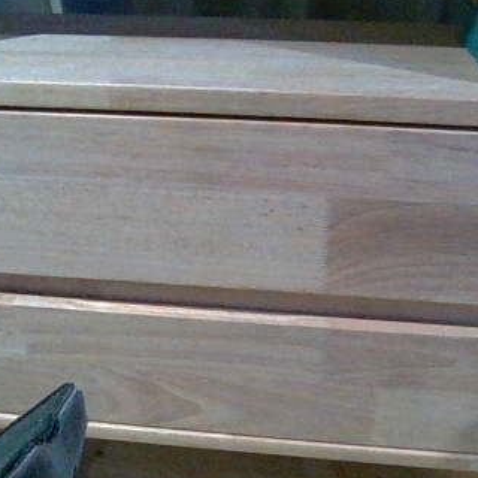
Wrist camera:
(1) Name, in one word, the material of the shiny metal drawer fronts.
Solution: Wood
(2) How far left or right of the fingertips is the drawers at pixel column 193, row 203 (millimeters)? Reply in plain English.
Solution: 60 mm left.
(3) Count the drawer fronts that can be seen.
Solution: There are two drawer fronts.
(4) What forward distance along the tool axis separates the fingertips from the drawers at pixel column 193, row 203 (millimeters)? Reply in plain English.
Solution: Roughly 316 mm ahead of the tips.
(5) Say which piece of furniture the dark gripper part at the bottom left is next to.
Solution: The dark gripper part is next to a chest of drawers.
